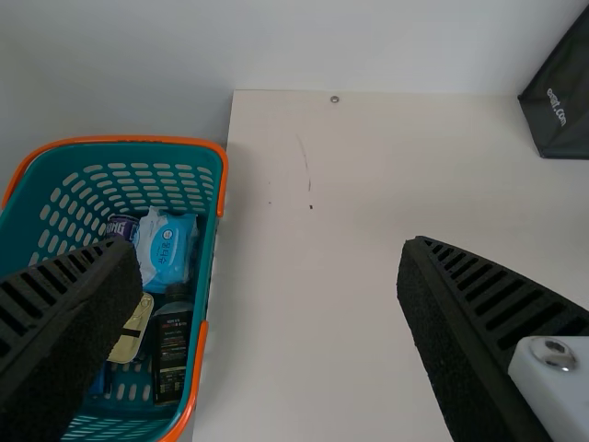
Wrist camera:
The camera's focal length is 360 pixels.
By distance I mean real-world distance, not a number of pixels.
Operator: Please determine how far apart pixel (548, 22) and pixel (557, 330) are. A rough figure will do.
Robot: Looks like 0.60 metres.
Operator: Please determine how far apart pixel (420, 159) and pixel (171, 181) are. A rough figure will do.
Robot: Looks like 0.38 metres.
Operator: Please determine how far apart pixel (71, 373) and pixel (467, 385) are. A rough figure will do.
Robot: Looks like 0.08 metres.
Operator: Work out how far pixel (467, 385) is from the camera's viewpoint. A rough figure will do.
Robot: Roughly 0.07 metres.
